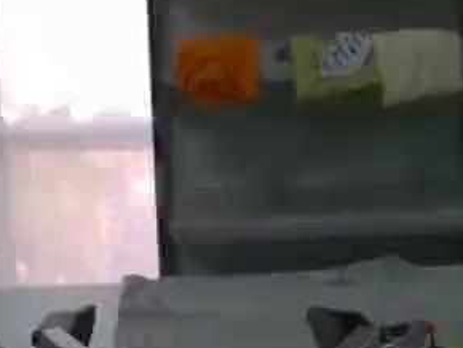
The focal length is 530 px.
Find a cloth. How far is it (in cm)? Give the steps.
Location: (217, 61)
Endpoints: (178, 73), (258, 68)
Size in the image = √((258 - 178)² + (73 - 68)²) = 80 px
Physical size ≈ 17.8 cm
Depth = focal length · physical size / size in the image = 530 · 17.8 / 80 = 117.9 cm
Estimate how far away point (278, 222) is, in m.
1.231
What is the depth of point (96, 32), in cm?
174.5
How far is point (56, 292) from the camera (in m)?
0.672
